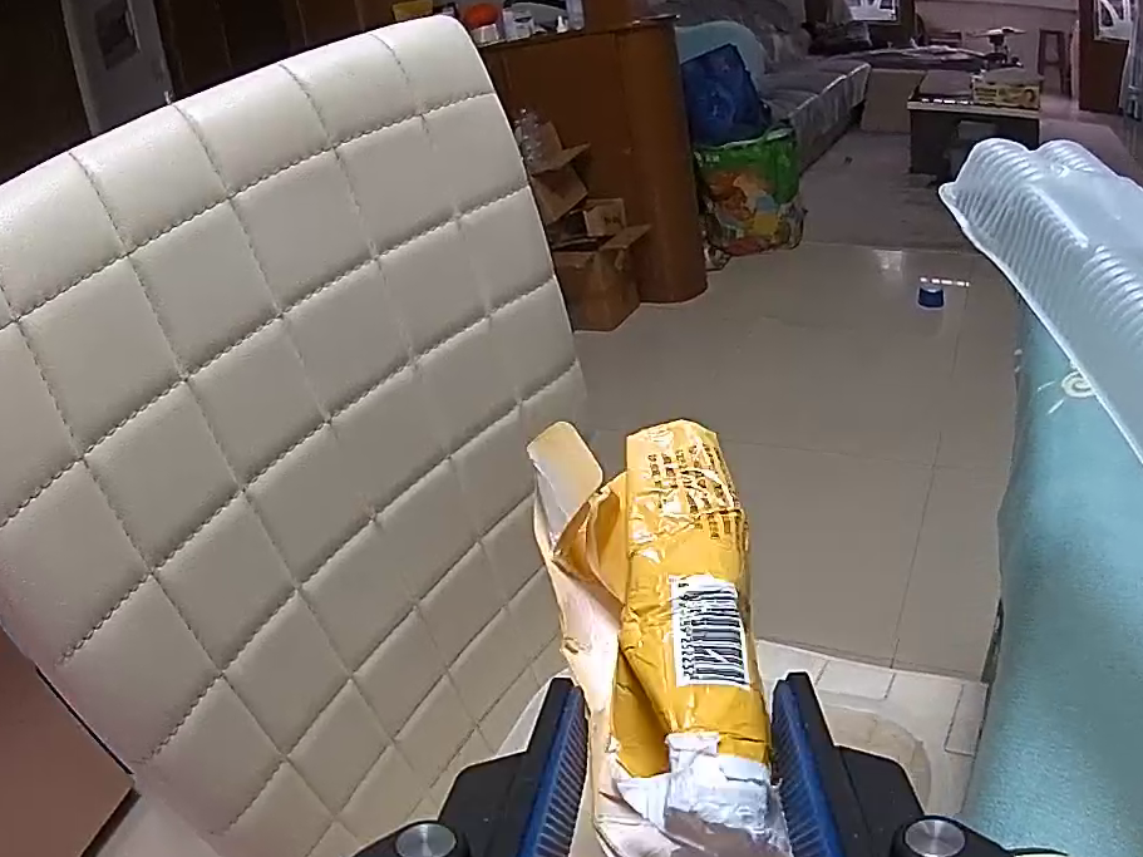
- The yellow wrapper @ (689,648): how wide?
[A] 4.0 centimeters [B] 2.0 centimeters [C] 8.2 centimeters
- [B] 2.0 centimeters
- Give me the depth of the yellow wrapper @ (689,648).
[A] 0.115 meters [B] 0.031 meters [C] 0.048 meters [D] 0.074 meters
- [A] 0.115 meters
